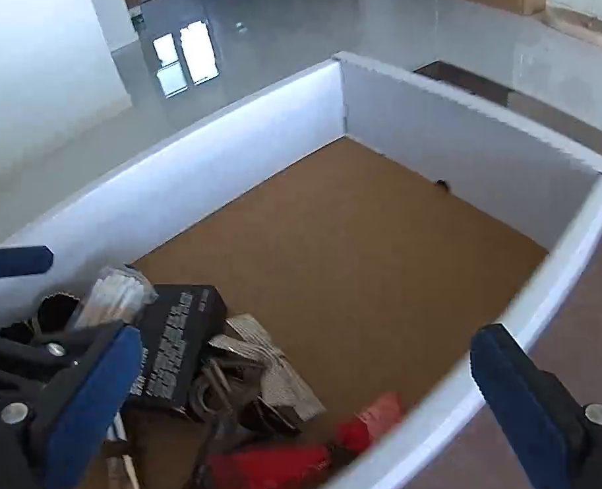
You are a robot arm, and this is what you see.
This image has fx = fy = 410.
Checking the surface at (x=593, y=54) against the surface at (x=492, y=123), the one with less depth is the surface at (x=492, y=123).
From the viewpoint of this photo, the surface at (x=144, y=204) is 0.347 meters away.
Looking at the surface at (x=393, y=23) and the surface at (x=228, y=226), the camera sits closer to the surface at (x=228, y=226).
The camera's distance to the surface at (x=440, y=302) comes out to 0.294 meters.
